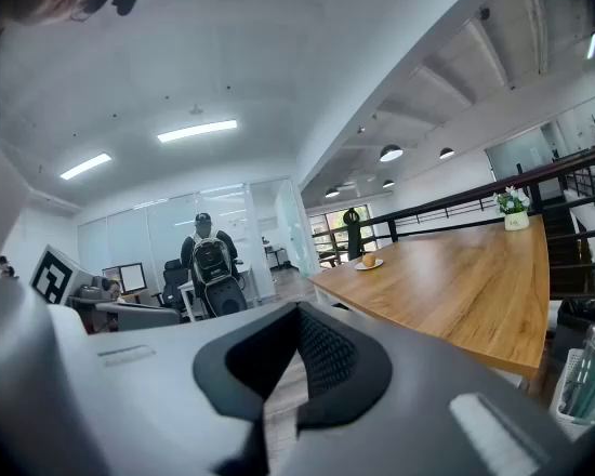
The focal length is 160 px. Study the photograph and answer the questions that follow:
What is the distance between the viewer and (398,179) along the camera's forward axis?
6.118m

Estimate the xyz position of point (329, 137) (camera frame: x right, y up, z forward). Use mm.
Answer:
(444, 1373, 1984)

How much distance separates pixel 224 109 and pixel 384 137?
15.160 ft

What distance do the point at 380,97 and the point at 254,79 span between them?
202.1 centimetres

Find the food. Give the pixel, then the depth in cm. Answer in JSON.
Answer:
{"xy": [369, 261], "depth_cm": 80.7}

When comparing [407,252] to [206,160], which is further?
[206,160]

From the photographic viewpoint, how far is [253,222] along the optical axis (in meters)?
3.198

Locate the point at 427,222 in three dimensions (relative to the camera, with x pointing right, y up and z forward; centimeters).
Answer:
(533.3, 55.3, 562.2)

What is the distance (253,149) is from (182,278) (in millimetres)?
2983

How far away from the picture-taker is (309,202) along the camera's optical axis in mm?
6373

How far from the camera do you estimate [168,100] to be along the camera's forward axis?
166.3cm

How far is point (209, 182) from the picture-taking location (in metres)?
2.994

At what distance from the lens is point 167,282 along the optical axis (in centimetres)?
245.3

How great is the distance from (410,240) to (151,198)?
425.8cm

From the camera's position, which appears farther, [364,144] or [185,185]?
[364,144]

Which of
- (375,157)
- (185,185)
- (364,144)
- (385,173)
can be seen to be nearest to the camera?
(185,185)

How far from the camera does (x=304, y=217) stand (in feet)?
11.468

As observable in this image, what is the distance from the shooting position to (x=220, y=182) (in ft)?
10.025
